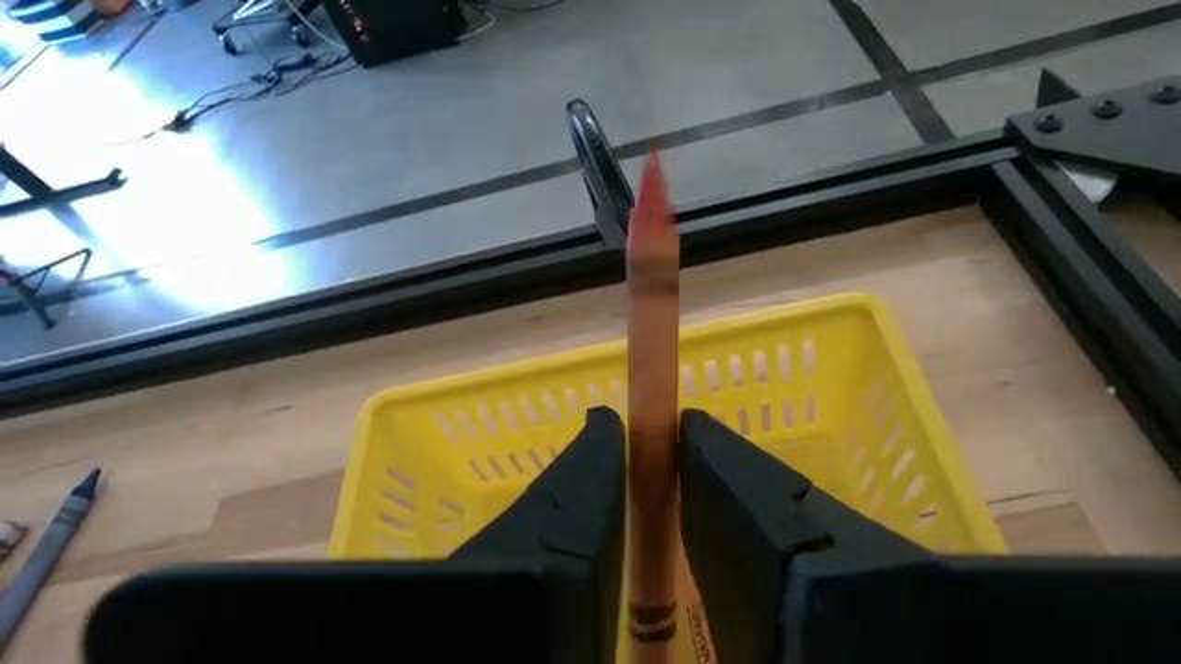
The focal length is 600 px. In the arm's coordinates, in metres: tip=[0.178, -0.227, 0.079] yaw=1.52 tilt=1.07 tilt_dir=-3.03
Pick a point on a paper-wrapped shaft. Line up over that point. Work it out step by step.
Paper-wrapped shaft: pixel (650, 395)
Where the gripper would land: (660, 433)
Error right in the image: about 0.002 m
Error up in the image: about -0.004 m
Image right, in the arm's axes = (cos(yaw), sin(yaw)) = (cos(1.52), sin(1.52)) = (0.051, 0.999)
Image up, in the arm's axes = (-sin(yaw), cos(yaw)) = (-0.999, 0.051)
Move = error right * image right + error up * image up = 0.002 * (0.051, 0.999) + (-0.004) * (-0.999, 0.051) = (0.004, 0.002) m
New position = tip + move = (0.178, -0.227) + (0.004, 0.002) = (0.182, -0.225) m
Distance to move = sqrt(0.004^2 + 0.002^2) = 0.004 m
Lined up before moving (within 0.02 m)? 0.004 < 0.02, so yes
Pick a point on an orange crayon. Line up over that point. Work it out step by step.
Orange crayon: pixel (656, 277)
Where the gripper would land: (660, 433)
Error right in the image: about 0.007 m
Error up in the image: about 0.008 m
Image right, in the arm's axes = (cos(yaw), sin(yaw)) = (cos(1.52), sin(1.52)) = (0.051, 0.999)
Image up, in the arm's axes = (-sin(yaw), cos(yaw)) = (-0.999, 0.051)
Move = error right * image right + error up * image up = 0.007 * (0.051, 0.999) + 0.008 * (-0.999, 0.051) = (-0.008, 0.007) m
New position = tip + move = (0.178, -0.227) + (-0.008, 0.007) = (0.170, -0.220) m
Distance to move = sqrt((-0.008)^2 + 0.007^2) = 0.011 m
Lined up before moving (within 0.02 m)? 0.011 < 0.02, so yes
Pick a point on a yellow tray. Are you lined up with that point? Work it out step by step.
Yellow tray: pixel (464, 443)
Where the gripper would land: (660, 433)
Error right in the image: about -0.075 m
Error up in the image: about 0.039 m
Image right, in the arm's axes = (cos(yaw), sin(yaw)) = (cos(1.52), sin(1.52)) = (0.051, 0.999)
Image up, in the arm's axes = (-sin(yaw), cos(yaw)) = (-0.999, 0.051)
Move = error right * image right + error up * image up = -0.075 * (0.051, 0.999) + 0.039 * (-0.999, 0.051) = (-0.043, -0.073) m
New position = tip + move = (0.178, -0.227) + (-0.043, -0.073) = (0.135, -0.300) m
Distance to move = sqrt((-0.043)^2 + (-0.073)^2) = 0.085 m
Lined up (within 0.02 m)? 0.085 >= 0.02, so no
